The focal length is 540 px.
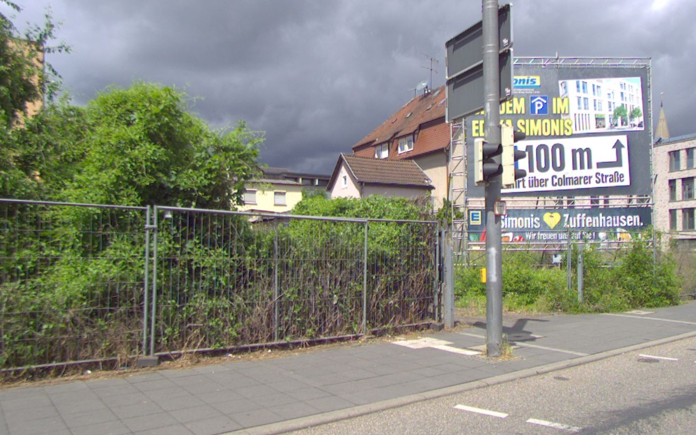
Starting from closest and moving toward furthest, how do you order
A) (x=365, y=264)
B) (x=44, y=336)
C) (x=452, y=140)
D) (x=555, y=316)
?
(x=44, y=336) → (x=365, y=264) → (x=555, y=316) → (x=452, y=140)

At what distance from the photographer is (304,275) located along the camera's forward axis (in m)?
8.39

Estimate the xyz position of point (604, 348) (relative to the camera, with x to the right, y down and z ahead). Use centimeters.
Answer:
(388, 190, 809)

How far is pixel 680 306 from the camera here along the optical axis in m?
13.6

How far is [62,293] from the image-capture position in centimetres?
665

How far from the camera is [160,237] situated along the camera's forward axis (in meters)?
7.42

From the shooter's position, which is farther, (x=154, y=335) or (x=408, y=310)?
(x=408, y=310)

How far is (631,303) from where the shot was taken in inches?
530

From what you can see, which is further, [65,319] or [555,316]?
[555,316]

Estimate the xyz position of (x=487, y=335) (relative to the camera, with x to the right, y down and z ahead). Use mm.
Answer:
(1989, 1626, 7672)

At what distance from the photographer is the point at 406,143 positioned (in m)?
40.9

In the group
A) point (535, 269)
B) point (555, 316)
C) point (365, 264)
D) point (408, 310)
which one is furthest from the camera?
point (535, 269)

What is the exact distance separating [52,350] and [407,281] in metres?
5.68

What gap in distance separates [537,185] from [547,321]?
724 centimetres

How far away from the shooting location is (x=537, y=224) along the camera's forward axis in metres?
17.2

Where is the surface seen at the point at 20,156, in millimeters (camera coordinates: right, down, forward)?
(-4762, -850, 8034)

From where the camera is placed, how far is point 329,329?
27.9 ft

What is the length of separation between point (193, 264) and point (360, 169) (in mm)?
22210

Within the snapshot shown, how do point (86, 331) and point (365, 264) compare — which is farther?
point (365, 264)

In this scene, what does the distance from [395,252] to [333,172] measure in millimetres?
21857

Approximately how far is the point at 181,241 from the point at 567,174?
44.0ft

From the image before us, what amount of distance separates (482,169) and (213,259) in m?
3.94

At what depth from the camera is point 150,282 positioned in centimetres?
718
